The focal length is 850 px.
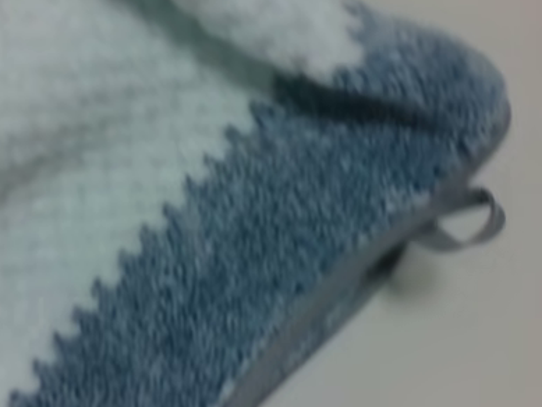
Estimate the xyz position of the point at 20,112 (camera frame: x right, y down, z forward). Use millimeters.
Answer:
(-54, -20, 179)

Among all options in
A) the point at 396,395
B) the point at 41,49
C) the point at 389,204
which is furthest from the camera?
the point at 396,395

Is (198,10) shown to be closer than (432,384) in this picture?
Yes

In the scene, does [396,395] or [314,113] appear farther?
[396,395]

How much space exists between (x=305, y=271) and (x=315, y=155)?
0.097ft

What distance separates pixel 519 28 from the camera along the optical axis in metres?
0.265

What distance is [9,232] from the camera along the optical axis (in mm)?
191

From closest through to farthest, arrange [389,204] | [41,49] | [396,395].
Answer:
[41,49]
[389,204]
[396,395]

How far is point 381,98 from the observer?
0.654ft

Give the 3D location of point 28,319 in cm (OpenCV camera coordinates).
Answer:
(-5.7, 2.8, 19.8)

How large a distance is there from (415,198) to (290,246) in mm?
33

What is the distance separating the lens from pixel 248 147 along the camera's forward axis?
0.206 metres

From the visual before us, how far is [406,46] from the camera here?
197mm

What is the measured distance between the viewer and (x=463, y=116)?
20.5 cm

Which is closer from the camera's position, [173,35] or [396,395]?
[173,35]

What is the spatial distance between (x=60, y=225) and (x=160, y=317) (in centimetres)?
3.4

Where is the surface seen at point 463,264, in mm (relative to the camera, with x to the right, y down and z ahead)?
(59, 19, 268)

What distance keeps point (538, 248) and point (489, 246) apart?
0.020 m

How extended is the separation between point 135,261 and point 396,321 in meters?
0.094

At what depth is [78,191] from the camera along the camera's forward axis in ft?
0.640

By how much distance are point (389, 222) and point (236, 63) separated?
0.184 ft

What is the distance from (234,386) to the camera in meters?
0.214

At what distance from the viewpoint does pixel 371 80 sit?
0.639ft
